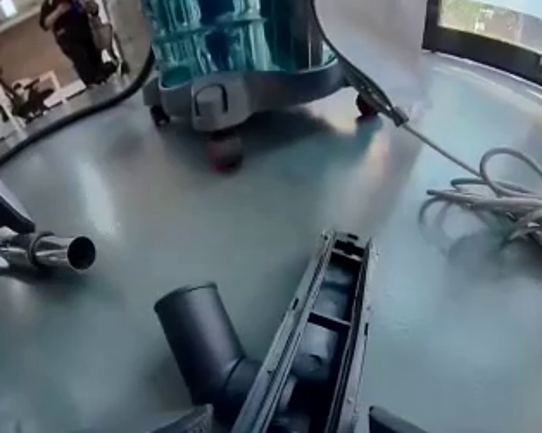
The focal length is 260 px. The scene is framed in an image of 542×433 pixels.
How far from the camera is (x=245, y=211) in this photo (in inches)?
10.89

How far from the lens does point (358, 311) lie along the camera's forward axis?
11.7 centimetres

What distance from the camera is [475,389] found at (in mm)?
112

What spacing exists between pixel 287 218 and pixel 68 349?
9.16 inches

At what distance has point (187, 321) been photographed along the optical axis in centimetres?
12.6

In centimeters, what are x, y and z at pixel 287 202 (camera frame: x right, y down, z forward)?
(1.7, -1.5, 28.0)

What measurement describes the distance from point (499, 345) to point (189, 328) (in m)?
0.21

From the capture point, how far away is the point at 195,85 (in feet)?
1.06

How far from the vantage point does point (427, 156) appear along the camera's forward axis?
13.21 inches

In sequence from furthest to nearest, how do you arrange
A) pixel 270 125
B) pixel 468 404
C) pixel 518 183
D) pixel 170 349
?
pixel 270 125
pixel 518 183
pixel 170 349
pixel 468 404

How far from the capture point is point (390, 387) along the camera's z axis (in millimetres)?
125

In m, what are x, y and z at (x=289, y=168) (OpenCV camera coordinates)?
(0.023, -0.062, 0.336)

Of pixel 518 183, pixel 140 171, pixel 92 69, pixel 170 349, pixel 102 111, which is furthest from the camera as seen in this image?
pixel 92 69

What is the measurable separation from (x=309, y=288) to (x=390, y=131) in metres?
0.37

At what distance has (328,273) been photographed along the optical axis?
136 mm

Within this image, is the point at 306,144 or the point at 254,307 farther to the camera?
the point at 306,144

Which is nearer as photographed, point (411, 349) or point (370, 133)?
point (411, 349)

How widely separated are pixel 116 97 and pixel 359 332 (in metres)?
1.17

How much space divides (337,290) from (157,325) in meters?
0.14

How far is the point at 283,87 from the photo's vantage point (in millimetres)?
352

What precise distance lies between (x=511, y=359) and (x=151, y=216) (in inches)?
14.46

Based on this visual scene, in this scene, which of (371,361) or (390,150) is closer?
(371,361)

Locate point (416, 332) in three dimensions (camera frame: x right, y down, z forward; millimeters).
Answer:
(101, 76, 151)
